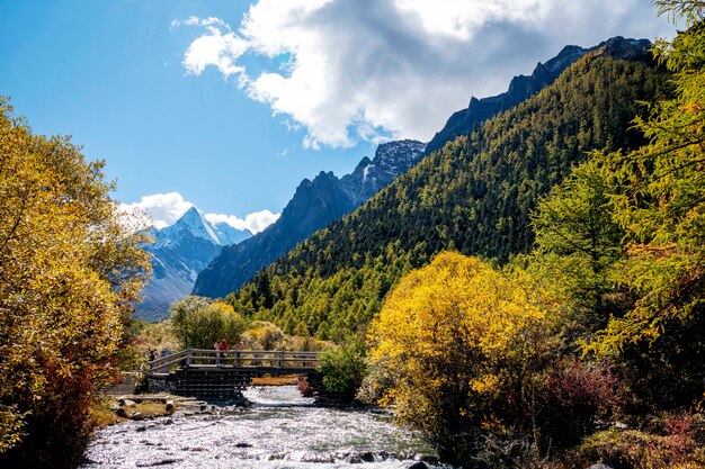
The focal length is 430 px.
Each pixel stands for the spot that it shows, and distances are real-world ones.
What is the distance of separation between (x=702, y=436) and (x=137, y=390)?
102 ft

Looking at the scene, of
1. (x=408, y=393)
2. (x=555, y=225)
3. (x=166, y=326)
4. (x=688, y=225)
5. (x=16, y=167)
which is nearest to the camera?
(x=688, y=225)

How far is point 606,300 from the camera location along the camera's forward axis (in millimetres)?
18828

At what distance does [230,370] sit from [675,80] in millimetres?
32354

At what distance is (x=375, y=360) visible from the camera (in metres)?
19.0

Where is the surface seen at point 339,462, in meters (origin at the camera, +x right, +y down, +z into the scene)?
(-0.48, 8.46, 15.98)

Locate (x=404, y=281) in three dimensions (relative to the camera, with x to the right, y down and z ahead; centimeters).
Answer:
(632, 571, 5219)

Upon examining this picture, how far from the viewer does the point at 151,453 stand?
15.6 meters

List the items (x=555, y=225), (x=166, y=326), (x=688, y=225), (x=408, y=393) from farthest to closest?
(x=166, y=326), (x=555, y=225), (x=408, y=393), (x=688, y=225)

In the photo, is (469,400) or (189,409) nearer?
(469,400)

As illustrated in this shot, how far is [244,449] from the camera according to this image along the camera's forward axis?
17.4 m

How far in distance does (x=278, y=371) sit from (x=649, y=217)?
104 ft

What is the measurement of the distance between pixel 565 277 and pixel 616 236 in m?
4.69

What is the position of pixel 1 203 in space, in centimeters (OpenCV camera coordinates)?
(-764, -69, 941)

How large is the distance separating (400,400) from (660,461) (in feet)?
23.9

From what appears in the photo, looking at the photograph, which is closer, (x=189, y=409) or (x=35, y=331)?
(x=35, y=331)

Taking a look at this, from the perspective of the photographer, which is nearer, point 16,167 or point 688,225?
point 688,225

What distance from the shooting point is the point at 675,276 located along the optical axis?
33.1 feet

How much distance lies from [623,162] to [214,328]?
44.2 m

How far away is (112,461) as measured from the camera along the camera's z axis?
1428 cm

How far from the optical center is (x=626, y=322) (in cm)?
1038

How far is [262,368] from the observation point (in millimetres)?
35344

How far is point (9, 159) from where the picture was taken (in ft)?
40.7
